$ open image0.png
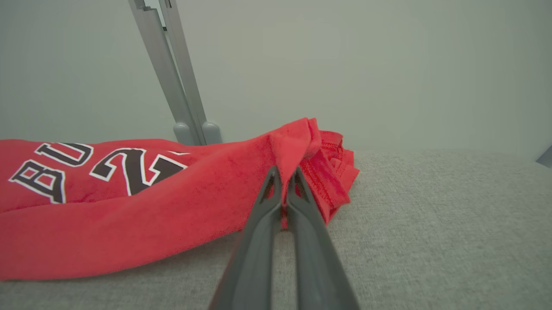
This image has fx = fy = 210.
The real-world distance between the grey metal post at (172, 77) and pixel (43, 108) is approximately 324 millimeters.
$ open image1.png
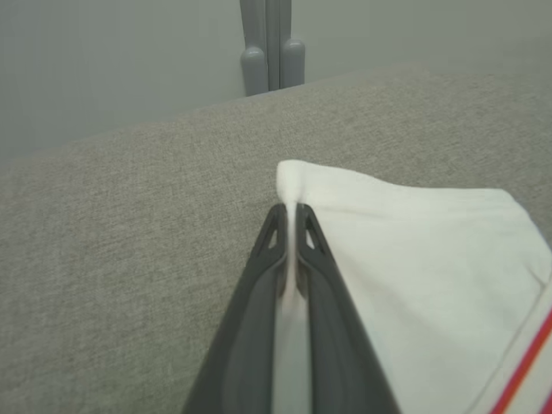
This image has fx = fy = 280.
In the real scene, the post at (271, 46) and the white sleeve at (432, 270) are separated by 422 millimeters, point to point.
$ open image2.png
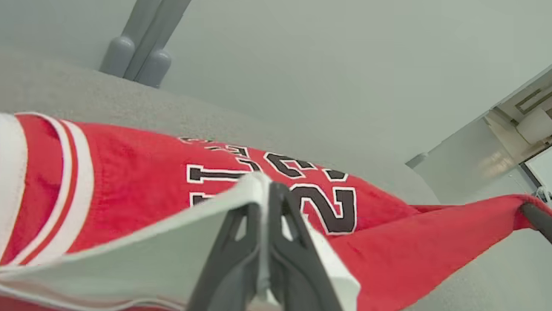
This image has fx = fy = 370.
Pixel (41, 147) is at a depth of 196 millimeters.
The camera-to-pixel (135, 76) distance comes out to 661 millimeters.
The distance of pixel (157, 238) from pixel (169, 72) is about 613 millimeters.
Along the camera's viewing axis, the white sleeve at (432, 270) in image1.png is 113 millimeters out.
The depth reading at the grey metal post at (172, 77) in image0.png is 426 millimeters.
